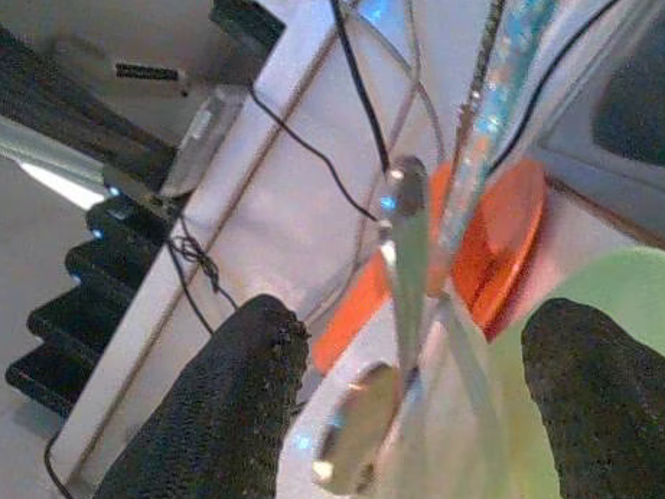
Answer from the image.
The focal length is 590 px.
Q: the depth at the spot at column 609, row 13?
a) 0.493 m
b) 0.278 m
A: a) 0.493 m
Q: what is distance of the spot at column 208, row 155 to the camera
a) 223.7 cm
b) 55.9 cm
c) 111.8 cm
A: b) 55.9 cm
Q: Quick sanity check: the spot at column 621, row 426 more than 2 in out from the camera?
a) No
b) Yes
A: b) Yes
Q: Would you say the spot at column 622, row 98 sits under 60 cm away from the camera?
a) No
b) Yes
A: b) Yes
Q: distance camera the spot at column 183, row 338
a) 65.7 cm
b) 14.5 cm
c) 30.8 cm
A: a) 65.7 cm
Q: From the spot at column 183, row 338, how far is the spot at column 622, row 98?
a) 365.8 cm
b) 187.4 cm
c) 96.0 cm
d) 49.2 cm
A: d) 49.2 cm
